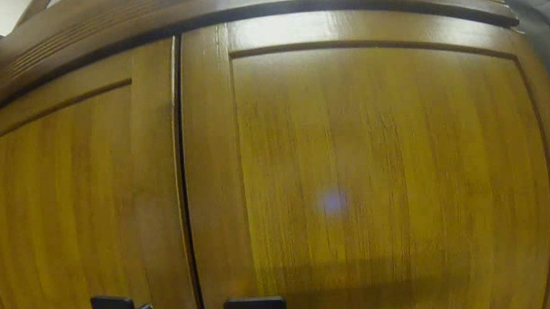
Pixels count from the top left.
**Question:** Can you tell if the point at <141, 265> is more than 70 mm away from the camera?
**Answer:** yes

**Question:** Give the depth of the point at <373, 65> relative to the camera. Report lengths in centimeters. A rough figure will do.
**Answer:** 15 cm

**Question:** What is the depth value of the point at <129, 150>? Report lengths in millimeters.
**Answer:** 155 mm

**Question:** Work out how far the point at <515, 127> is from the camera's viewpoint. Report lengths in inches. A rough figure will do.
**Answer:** 6 in

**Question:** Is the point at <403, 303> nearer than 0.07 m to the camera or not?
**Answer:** no

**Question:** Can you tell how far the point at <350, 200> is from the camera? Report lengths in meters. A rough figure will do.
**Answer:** 0.15 m

